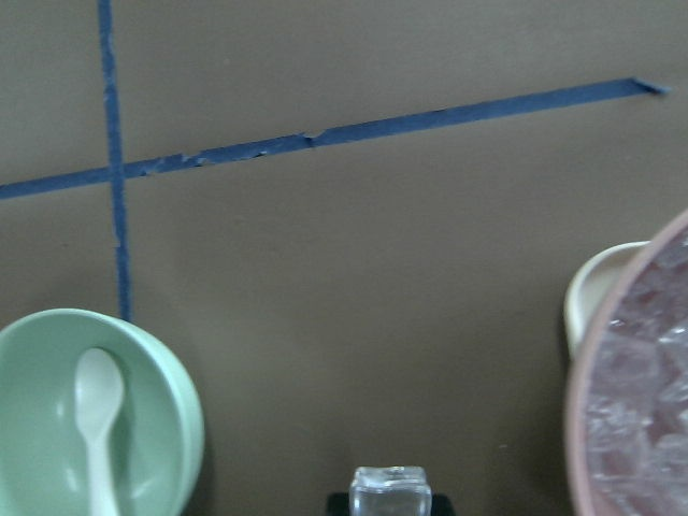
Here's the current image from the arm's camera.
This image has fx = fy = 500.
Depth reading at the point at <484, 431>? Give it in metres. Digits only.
0.282

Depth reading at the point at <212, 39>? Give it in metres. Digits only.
0.333

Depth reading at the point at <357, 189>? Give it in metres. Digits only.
0.304

